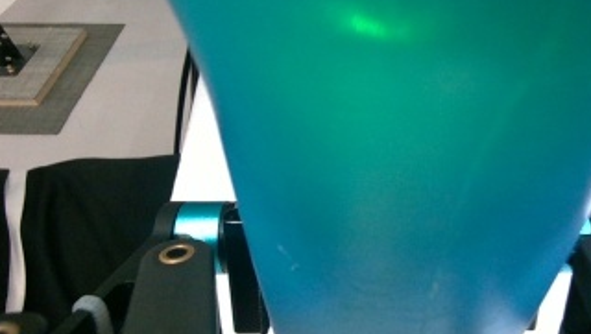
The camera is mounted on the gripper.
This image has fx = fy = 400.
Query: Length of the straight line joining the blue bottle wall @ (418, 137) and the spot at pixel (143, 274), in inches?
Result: About 2.0 in.
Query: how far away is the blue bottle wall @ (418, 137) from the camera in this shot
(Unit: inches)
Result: About 1.7 in.
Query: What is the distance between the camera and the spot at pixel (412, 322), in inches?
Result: About 2.7 in.
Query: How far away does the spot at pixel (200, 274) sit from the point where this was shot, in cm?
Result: About 6.8 cm.
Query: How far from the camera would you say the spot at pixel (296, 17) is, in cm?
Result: About 3.9 cm.
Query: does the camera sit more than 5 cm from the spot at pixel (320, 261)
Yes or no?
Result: Yes.
